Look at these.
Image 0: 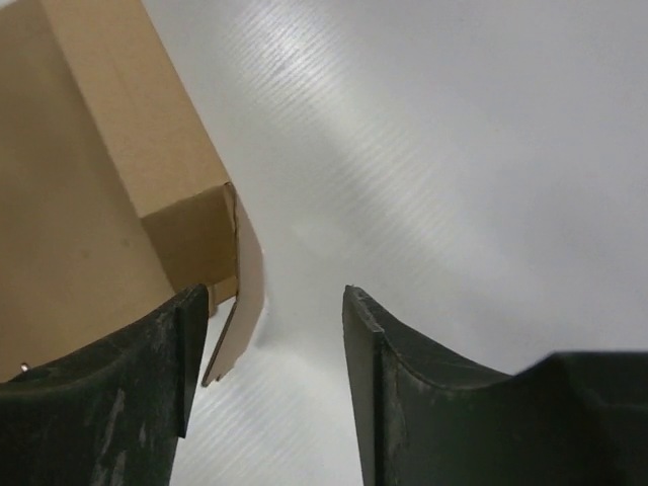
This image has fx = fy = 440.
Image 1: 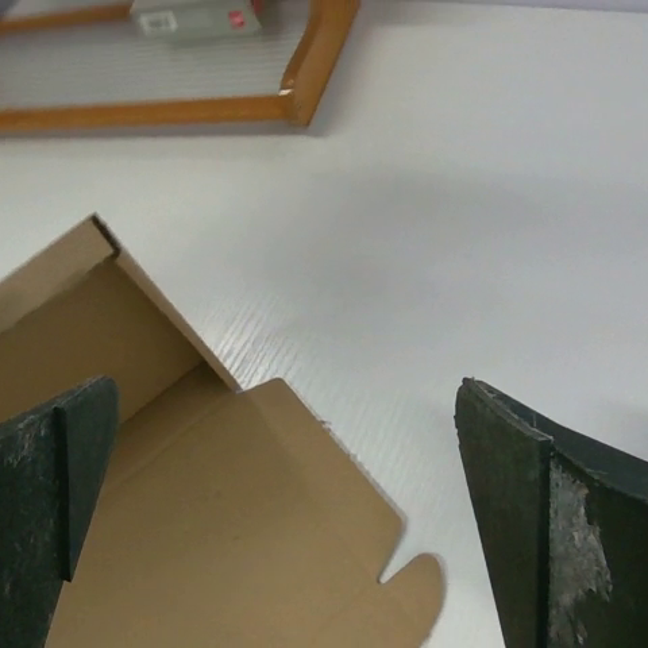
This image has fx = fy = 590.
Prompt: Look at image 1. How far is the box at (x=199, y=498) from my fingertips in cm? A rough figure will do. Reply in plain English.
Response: 19cm in a straight line.

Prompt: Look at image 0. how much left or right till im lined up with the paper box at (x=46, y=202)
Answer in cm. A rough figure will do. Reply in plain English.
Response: Probably 15cm left.

